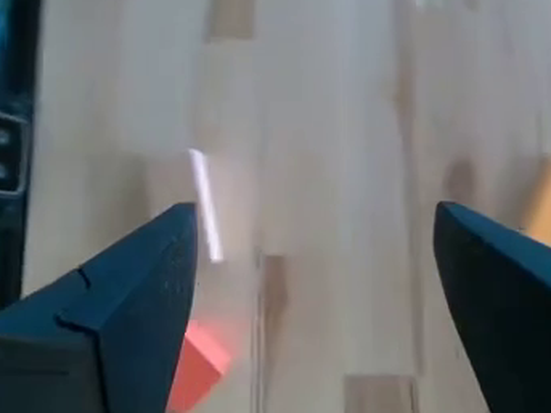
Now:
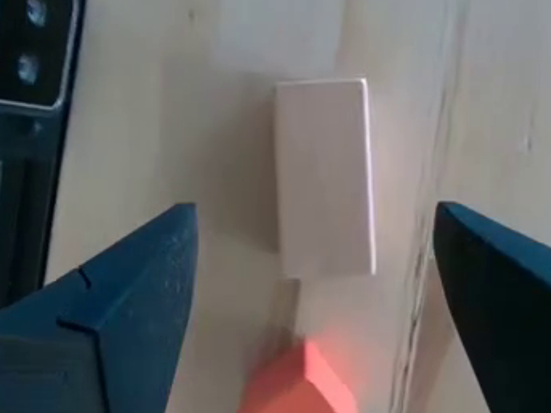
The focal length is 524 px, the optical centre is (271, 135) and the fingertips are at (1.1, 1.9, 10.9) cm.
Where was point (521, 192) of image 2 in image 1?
[309, 205]
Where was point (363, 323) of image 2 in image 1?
[226, 302]
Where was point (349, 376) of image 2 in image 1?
[221, 339]
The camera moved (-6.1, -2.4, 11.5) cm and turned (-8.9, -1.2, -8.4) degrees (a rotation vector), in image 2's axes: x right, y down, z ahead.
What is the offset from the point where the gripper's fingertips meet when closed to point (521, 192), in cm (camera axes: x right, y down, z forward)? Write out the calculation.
In image 1: (309, 205)
Lens distortion: small
Corrected for the turn = (309, 205) rotated by (8.9, 1.2, 8.4) degrees = (315, 129)
Shift in x = 315 - 521 = -206 px
Pixels from centre = 315 - 271 = 44 px
Depth = (focal length * move right - pixels from centre * move ahead) / shift = (524 * (-6.1) - 44 * 11.5) / (-206) = (-3196.4 - 506) / (-206) = -3702.4 / (-206) = 18.0 cm
Right of the camera = (x - centre x) * depth / focal length = (521 - 271) * 18.0 / 524 = 8.6 cm
Down from the camera = (y - centre y) * depth / focal length = (192 - 135) * 18.0 / 524 = 2.0 cm
From the fingertips = (right, down, depth) - fingertips = (8.6, 2.0, 18.0) - (1.1, 1.9, 10.9) = (7.5, 0.1, 7.1) cm
Would the fingertips close on that exact spot? no
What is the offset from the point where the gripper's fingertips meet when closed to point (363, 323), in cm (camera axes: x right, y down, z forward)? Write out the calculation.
In image 1: (226, 302)
Lens distortion: small
Corrected for the turn = (226, 302) rotated by (8.9, 1.2, 8.4) degrees = (221, 209)
Shift in x = 221 - 363 = -142 px
Pixels from centre = 221 - 271 = -50 px
Depth = (focal length * move right - pixels from centre * move ahead) / shift = (524 * (-6.1) - (-50) * 11.5) / (-142) = (-3196.4 - (-575)) / (-142) = -2621.4 / (-142) = 18.5 cm
Right of the camera = (x - centre x) * depth / focal length = (363 - 271) * 18.5 / 524 = 3.2 cm
Down from the camera = (y - centre y) * depth / focal length = (323 - 135) * 18.5 / 524 = 6.6 cm
From the fingertips = (right, down, depth) - fingertips = (3.2, 6.6, 18.5) - (1.1, 1.9, 10.9) = (2.1, 4.7, 7.6) cm
Would the fingertips close on that exact spot? no
